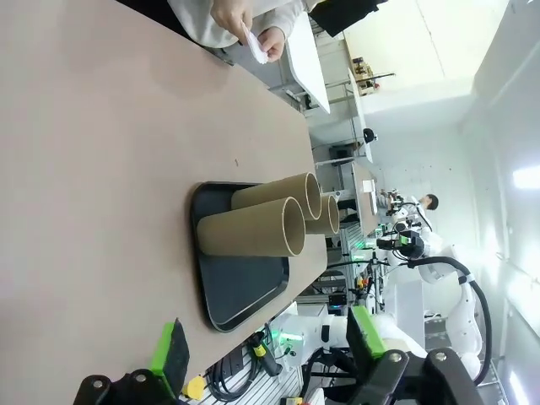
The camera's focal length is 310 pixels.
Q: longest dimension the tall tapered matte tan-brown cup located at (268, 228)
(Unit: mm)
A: around 168 millimeters
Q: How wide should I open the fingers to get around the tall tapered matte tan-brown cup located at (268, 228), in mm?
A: around 72 millimeters
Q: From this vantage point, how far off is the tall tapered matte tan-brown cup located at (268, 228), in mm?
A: around 411 millimeters
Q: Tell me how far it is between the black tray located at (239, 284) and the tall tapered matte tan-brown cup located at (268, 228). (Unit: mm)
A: around 213 millimeters
